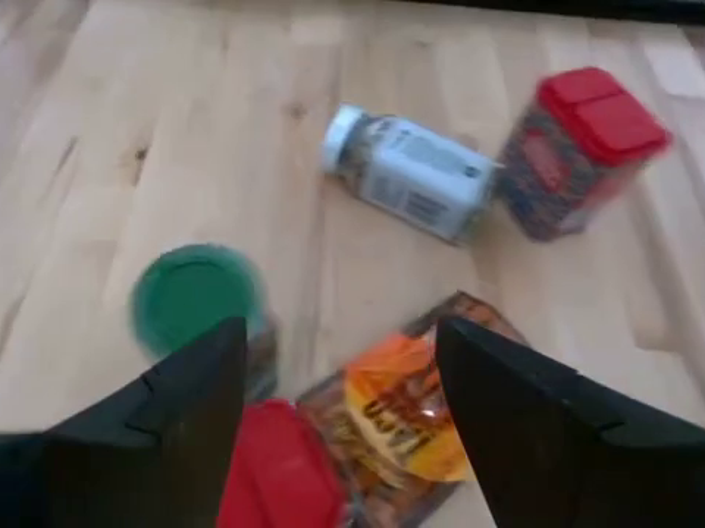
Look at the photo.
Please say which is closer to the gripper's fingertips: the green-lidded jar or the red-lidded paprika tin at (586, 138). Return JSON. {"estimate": "green-lidded jar"}
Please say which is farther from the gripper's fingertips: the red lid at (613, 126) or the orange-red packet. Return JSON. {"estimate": "red lid"}
